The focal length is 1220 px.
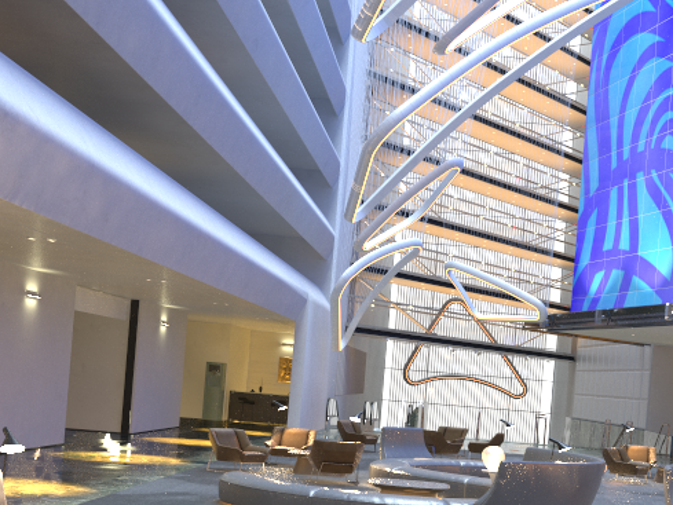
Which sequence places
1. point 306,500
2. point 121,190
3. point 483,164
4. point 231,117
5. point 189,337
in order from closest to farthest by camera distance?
point 306,500 < point 121,190 < point 231,117 < point 189,337 < point 483,164

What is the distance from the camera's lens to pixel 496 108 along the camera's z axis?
57630 millimetres

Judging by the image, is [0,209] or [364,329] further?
[364,329]

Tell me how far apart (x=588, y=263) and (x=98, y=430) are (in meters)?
20.4

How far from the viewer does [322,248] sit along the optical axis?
137 ft

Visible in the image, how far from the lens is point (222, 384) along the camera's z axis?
43.4 meters

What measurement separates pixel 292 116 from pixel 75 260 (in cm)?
1325

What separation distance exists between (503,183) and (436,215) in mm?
5727

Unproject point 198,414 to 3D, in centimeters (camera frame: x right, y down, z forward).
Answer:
(-492, 582, 4394)

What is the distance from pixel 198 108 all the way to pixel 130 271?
10.5ft

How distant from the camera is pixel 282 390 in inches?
1892

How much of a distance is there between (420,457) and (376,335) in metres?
26.8

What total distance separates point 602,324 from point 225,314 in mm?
12022

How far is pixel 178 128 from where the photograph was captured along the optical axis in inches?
1026

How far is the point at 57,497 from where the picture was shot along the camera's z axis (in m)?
16.2

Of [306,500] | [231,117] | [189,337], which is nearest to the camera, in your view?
[306,500]

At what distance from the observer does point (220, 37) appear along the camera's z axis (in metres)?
28.2

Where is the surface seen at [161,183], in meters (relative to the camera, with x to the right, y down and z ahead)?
(-2.72, -1.05, 19.68)

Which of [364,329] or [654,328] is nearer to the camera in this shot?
[654,328]

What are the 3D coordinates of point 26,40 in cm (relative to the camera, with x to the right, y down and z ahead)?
(-480, -326, 2007)

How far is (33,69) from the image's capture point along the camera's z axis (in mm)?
22020

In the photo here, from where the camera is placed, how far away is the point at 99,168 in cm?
1550

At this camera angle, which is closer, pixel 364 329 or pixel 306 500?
pixel 306 500
